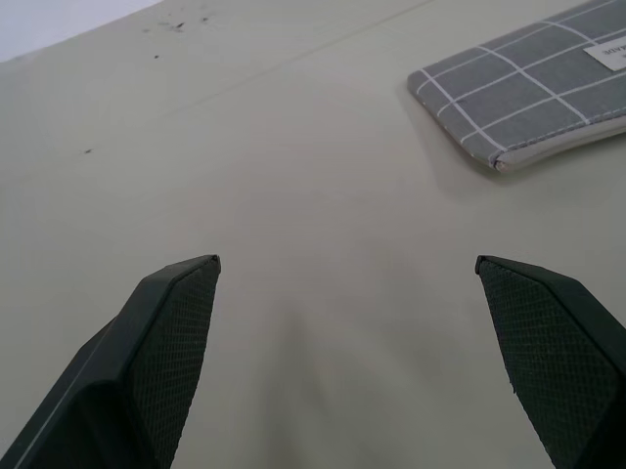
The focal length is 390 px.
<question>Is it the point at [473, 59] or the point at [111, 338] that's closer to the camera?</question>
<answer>point at [111, 338]</answer>
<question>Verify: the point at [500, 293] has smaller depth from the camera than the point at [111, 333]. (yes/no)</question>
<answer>No.</answer>
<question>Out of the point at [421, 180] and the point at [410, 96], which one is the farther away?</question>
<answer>point at [410, 96]</answer>
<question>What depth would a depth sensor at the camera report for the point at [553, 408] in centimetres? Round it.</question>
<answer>7</answer>
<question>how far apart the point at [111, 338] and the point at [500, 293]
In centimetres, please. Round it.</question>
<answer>8</answer>
